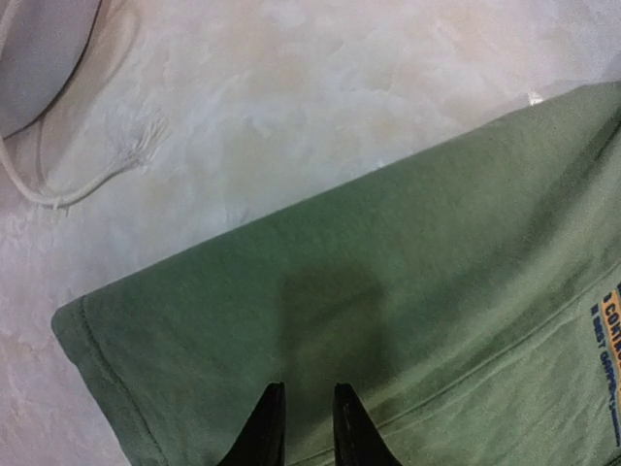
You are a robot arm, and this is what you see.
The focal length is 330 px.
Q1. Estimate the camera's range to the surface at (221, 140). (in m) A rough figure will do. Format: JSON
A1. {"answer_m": 0.14}

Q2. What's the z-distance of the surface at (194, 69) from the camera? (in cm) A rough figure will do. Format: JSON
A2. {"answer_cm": 14}

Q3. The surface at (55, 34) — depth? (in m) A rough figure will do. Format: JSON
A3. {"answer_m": 0.12}

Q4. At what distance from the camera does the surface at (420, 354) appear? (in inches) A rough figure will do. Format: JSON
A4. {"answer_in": 4}

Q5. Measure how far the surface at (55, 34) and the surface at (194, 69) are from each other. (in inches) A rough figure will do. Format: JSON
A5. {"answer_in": 3}

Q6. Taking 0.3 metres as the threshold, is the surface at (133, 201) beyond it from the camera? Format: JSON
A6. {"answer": false}

